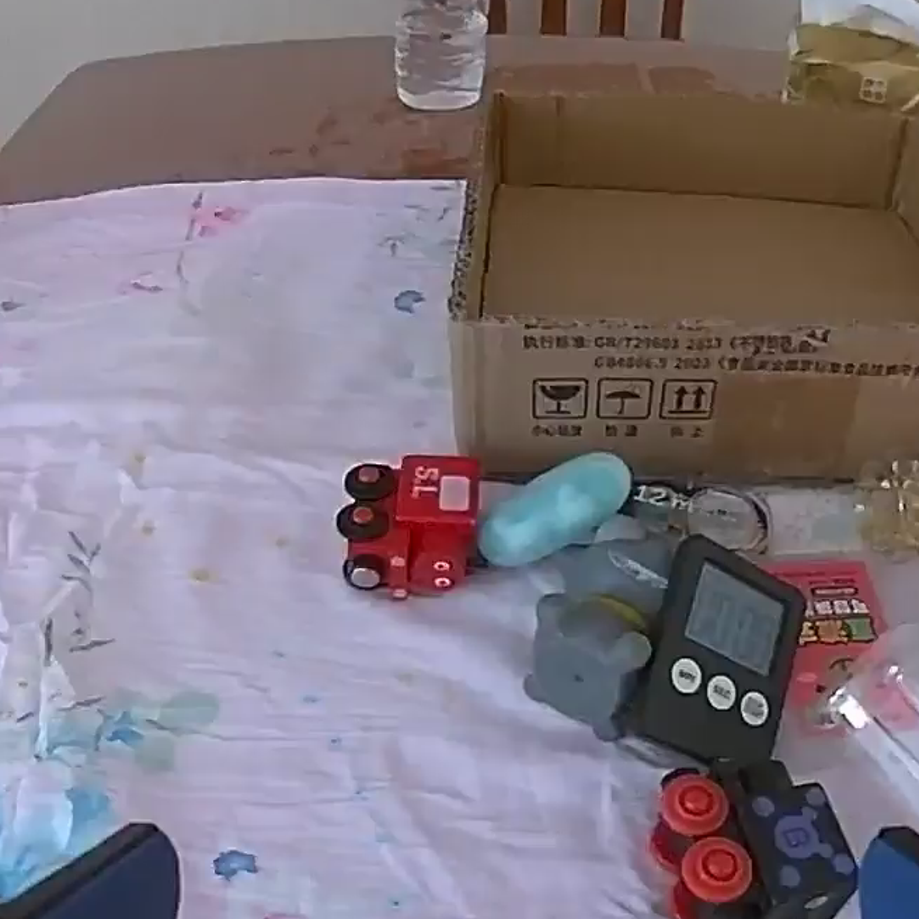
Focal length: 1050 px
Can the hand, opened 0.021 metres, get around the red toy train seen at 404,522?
no
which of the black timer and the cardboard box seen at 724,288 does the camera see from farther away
The cardboard box is further away.
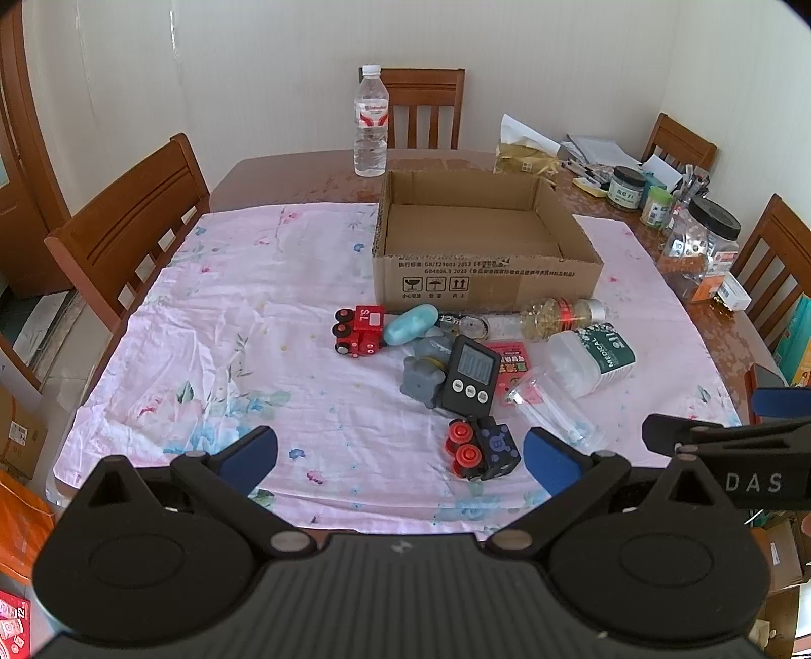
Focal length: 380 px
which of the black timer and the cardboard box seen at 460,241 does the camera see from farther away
The cardboard box is further away.
